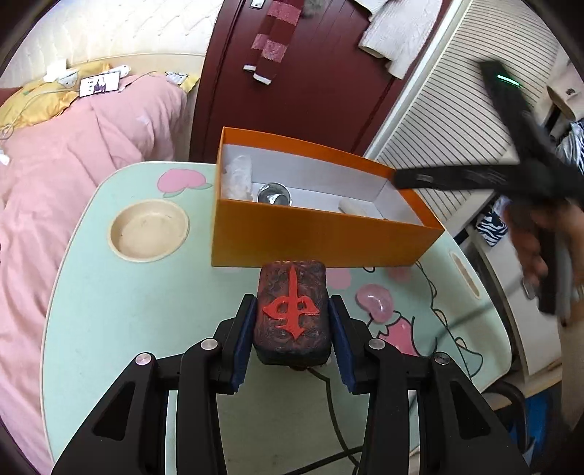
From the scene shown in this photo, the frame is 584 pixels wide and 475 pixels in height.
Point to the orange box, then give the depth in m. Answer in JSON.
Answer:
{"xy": [314, 238], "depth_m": 0.169}

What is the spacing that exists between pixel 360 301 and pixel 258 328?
0.378ft

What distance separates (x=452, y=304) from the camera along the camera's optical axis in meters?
0.24

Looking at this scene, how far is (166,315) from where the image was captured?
0.431ft

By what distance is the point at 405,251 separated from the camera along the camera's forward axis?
221 mm

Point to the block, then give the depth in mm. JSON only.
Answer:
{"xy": [292, 311], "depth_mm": 103}

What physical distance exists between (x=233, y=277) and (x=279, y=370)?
79 mm

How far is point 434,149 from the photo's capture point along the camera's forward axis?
64.5 cm

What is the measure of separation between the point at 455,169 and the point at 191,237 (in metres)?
0.22

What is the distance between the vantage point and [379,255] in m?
0.21

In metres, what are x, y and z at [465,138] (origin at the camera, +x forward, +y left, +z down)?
(0.510, -0.584, -0.353)

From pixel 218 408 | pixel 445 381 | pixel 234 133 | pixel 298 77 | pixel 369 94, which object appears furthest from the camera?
pixel 369 94

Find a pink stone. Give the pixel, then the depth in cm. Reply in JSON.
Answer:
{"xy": [376, 301], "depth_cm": 18.2}

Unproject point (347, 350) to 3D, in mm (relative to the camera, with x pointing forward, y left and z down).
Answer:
(76, -22, 40)

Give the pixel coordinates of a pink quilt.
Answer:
(73, 164)

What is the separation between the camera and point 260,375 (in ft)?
0.41

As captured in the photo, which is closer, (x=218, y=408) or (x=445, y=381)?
(x=445, y=381)

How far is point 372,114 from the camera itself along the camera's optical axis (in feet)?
2.74

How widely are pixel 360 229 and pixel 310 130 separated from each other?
0.86 meters

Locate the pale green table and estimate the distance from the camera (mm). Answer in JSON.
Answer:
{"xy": [110, 311], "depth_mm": 114}

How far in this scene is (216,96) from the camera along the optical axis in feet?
2.29

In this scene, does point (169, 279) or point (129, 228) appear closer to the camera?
point (169, 279)
